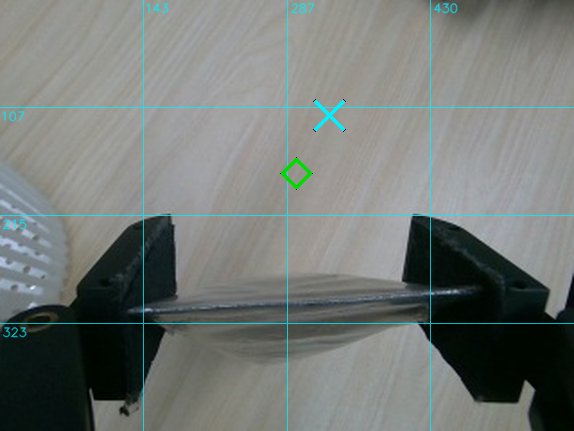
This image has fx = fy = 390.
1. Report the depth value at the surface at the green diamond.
0.257 m.
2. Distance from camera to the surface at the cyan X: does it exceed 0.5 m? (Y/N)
N.
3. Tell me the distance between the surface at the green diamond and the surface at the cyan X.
0.050 m.
